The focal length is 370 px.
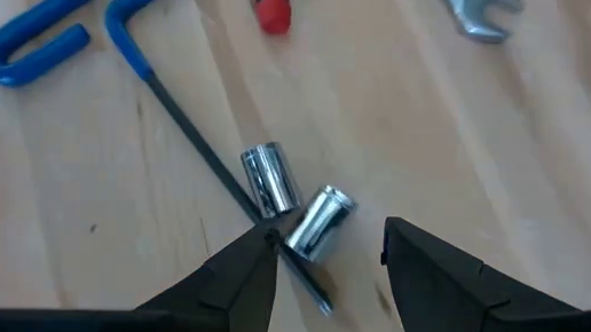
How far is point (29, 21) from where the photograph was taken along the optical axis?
0.163m

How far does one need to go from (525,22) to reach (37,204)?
223 mm

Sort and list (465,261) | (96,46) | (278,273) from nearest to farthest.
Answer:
1. (465,261)
2. (278,273)
3. (96,46)

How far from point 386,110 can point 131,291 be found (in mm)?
125

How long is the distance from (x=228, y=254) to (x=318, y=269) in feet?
0.236

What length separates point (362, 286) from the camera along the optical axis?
5.57 inches

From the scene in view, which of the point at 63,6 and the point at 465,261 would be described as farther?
the point at 63,6

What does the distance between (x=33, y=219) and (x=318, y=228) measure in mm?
114

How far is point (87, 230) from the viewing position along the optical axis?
14.8 cm

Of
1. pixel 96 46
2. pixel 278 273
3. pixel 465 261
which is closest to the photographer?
pixel 465 261

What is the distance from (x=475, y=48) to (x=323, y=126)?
76 millimetres

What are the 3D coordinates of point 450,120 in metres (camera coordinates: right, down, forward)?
(0.065, -0.019, 0.155)

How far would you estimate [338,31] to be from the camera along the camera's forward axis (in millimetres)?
164

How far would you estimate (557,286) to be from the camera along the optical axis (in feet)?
0.459

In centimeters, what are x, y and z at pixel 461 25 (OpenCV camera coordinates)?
(7.4, -6.3, 16.4)

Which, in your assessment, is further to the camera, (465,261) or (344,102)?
(344,102)

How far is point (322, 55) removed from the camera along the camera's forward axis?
16.2cm

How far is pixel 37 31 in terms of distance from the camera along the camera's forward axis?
165 millimetres

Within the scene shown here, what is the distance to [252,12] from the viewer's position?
16.7cm

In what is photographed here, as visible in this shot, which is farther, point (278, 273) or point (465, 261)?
point (278, 273)

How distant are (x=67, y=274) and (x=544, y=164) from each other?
197 millimetres

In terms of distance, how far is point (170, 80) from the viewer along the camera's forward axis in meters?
0.161

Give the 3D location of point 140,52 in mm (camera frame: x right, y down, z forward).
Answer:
(-67, -49, 162)
